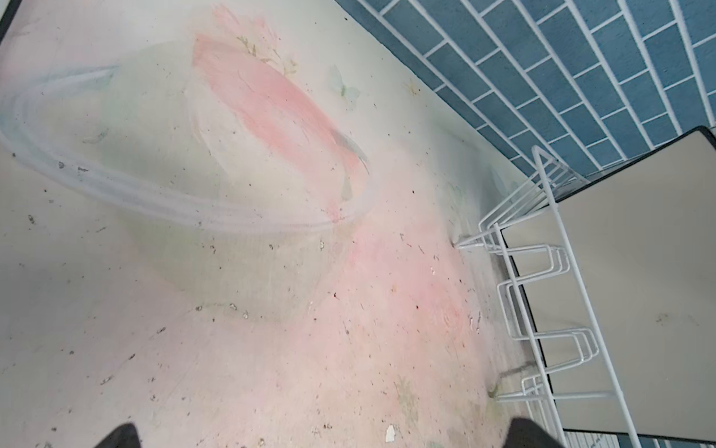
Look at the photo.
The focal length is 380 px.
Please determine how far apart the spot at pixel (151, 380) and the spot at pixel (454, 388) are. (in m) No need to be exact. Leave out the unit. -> 0.27
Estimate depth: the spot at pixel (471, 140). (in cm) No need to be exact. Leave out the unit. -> 59
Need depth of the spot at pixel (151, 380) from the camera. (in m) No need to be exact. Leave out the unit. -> 0.18
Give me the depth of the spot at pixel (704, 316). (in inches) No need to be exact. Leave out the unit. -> 13
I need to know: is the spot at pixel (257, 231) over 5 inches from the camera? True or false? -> True
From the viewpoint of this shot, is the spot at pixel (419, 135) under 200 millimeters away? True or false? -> False
